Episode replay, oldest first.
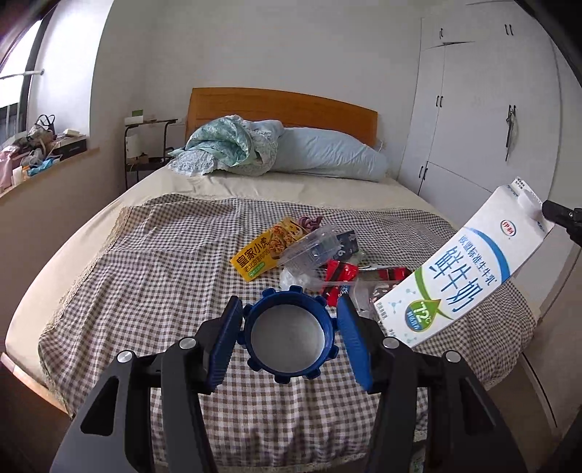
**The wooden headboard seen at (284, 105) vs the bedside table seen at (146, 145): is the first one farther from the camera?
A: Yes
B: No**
A

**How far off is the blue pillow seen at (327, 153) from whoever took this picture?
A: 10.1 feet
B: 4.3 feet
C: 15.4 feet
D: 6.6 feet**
B

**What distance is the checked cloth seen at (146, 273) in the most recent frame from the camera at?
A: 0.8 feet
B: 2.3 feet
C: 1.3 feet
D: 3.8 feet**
C

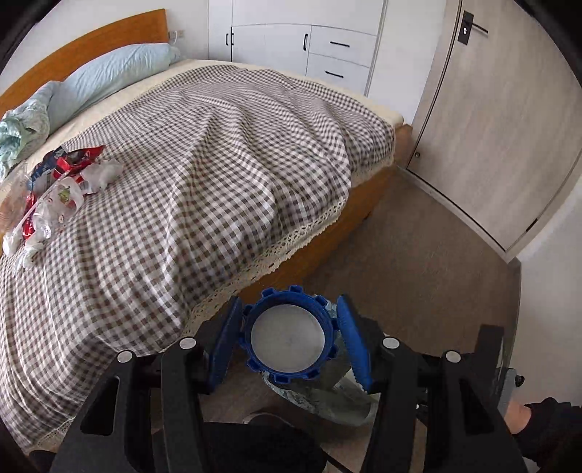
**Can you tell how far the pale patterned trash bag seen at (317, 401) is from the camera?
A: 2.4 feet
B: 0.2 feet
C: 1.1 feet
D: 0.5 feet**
C

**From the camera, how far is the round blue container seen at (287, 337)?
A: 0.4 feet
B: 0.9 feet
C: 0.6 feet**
A

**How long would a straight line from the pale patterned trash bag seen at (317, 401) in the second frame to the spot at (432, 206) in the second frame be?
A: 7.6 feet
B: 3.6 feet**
B

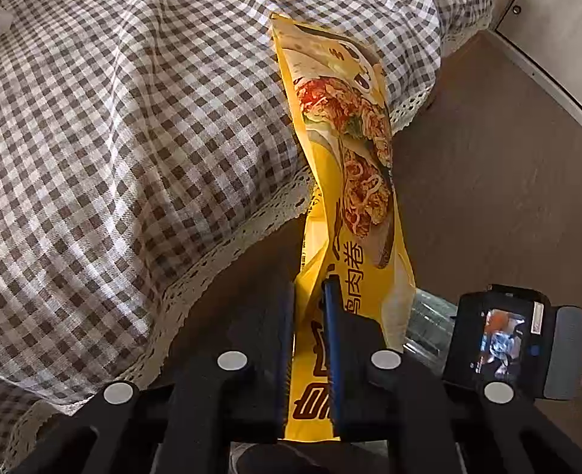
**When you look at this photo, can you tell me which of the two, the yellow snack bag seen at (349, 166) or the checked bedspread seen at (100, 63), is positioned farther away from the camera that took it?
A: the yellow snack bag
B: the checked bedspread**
B

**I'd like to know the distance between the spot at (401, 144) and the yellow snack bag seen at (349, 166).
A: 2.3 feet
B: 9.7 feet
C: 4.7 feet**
A

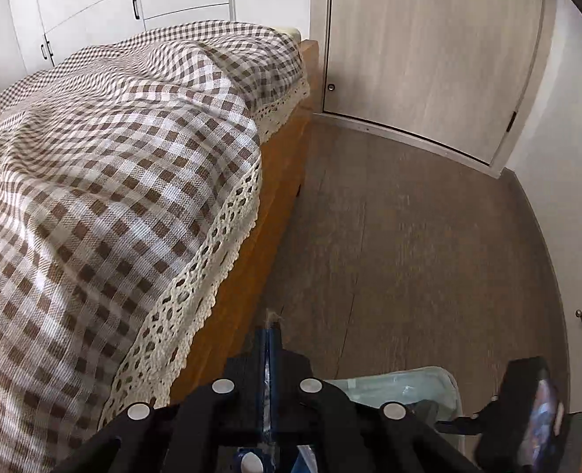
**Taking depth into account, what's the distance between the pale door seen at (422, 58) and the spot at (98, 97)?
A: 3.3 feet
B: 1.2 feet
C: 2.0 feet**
A

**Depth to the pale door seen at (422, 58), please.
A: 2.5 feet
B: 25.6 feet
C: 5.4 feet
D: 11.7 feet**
A

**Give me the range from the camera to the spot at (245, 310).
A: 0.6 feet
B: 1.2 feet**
B

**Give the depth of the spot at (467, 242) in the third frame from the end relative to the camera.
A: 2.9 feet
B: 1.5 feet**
A

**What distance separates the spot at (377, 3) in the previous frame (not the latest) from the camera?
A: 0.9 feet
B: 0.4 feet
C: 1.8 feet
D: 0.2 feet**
A

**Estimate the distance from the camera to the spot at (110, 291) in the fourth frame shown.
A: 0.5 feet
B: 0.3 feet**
B

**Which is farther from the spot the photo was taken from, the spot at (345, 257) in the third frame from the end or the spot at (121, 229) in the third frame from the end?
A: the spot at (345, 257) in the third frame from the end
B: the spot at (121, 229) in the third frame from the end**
A

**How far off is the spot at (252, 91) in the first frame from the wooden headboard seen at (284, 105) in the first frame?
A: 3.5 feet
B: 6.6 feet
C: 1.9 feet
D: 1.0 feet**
D

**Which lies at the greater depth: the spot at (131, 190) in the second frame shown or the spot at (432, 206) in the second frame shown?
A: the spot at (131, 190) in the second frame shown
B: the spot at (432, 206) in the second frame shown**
B

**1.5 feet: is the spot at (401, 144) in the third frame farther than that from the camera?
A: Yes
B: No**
A

